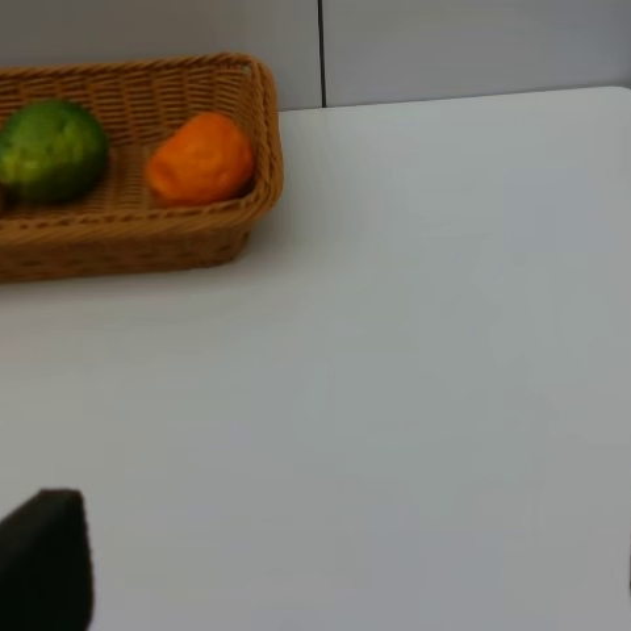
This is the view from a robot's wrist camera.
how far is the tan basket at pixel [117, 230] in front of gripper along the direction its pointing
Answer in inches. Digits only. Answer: 14.6
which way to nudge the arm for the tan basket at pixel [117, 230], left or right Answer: left
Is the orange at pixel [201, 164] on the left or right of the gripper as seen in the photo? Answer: left
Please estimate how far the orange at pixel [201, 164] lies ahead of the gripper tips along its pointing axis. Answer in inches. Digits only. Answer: 16.4
